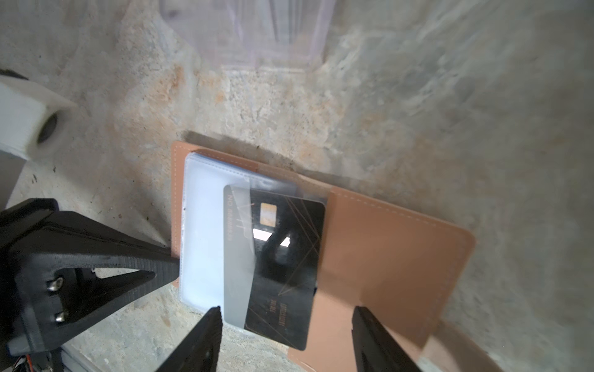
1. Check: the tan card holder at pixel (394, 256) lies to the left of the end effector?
No.
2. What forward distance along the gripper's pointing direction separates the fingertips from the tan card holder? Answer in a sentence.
Only counting the approach direction, the tan card holder is forward of the fingertip plane by 12 millimetres.
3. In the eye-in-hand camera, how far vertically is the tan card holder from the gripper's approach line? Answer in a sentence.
In the wrist view, the vertical jog that puts the tool tip in line with the tan card holder is 24 millimetres up.
